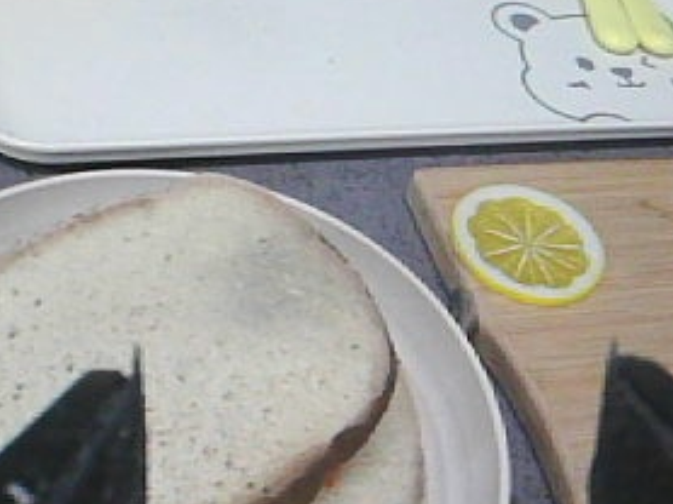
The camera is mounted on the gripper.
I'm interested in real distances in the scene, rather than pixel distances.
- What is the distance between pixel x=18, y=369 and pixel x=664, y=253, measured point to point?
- 9.7 inches
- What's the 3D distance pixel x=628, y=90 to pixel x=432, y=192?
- 6.0 inches
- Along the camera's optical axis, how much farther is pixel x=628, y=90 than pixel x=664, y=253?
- 3.9 inches
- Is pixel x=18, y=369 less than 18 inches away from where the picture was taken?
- yes
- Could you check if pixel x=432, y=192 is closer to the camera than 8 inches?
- no
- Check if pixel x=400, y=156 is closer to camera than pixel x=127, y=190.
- no
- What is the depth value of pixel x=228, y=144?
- 17.6 inches
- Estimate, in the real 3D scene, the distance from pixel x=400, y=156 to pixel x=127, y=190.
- 5.0 inches
